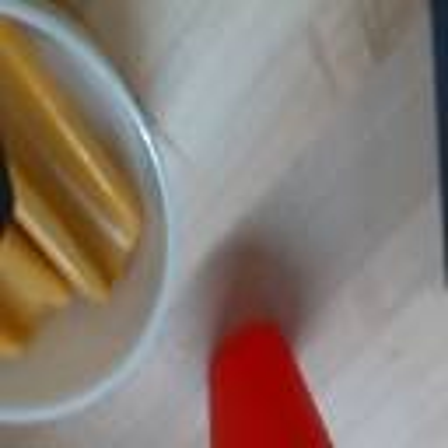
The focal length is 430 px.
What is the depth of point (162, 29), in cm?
18.0
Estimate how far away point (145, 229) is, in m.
0.19
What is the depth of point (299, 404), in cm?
20.3
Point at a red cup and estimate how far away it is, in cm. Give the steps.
Location: (271, 393)
Opposite edges: (211, 386), (306, 386)
Size in pixels = 306 − 211 = 95 px
Actual size ≈ 5.0 cm
Depth = focal length × actual size / size in pixels = 430 × 5.0 / 95 = 22.6 cm
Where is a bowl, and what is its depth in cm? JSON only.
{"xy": [148, 211], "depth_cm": 18.2}
